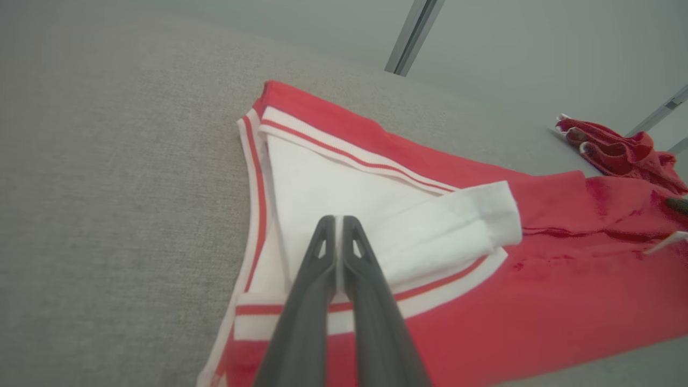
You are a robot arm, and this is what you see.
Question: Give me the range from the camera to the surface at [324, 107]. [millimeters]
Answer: approximately 165 millimeters

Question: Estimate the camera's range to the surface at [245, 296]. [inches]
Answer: approximately 4.1 inches

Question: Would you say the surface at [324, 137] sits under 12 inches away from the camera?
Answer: yes

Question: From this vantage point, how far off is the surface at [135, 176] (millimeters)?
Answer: approximately 129 millimeters

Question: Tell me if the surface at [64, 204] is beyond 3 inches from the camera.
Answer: yes

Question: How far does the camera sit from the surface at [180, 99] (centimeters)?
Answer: approximately 17.6 centimeters

